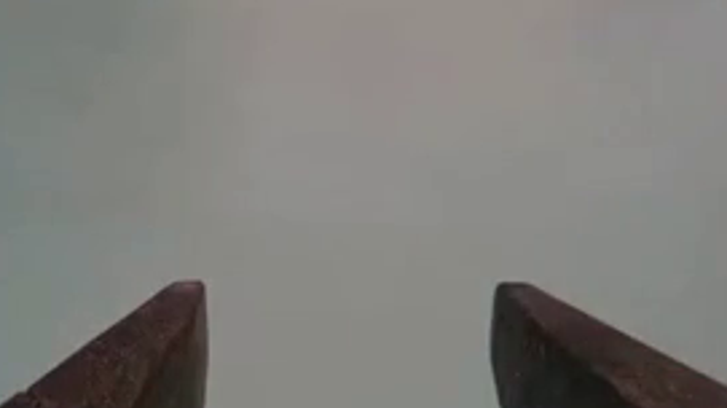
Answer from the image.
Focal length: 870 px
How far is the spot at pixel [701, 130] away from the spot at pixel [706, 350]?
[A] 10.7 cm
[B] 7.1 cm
[A]
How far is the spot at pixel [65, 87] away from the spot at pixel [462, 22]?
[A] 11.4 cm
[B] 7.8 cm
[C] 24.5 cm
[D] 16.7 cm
[D]
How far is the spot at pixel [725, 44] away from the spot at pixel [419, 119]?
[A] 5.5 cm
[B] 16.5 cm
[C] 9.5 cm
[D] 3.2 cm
[B]
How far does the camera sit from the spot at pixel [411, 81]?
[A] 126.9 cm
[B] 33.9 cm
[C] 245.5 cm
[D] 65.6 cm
[B]
